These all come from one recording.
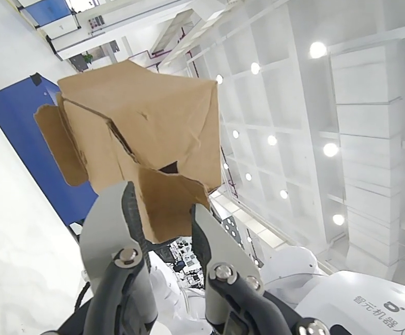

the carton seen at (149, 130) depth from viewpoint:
15 cm
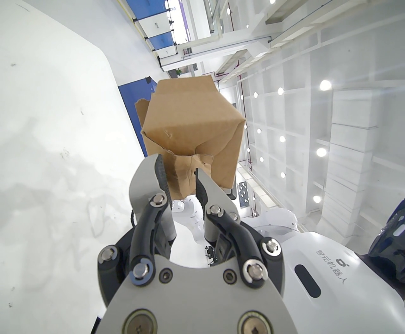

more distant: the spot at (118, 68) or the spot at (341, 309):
The spot at (118, 68)
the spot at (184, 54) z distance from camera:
507 cm
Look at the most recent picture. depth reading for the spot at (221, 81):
661 cm
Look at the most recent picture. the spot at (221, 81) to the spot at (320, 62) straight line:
412 cm
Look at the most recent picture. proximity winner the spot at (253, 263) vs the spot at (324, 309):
The spot at (253, 263)
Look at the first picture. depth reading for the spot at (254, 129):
622 cm
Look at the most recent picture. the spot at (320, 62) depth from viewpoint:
320 cm
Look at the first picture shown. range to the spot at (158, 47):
737 cm
